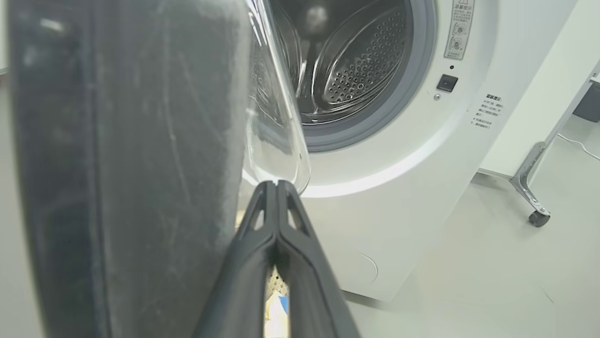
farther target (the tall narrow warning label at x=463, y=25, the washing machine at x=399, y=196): The washing machine.
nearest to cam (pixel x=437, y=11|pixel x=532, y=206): Pixel x=437, y=11.
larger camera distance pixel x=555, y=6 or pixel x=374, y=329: Pixel x=374, y=329.
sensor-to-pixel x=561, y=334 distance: 789 millimetres.
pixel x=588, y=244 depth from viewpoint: 1142 millimetres.
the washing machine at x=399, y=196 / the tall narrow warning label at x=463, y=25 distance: 267 millimetres.
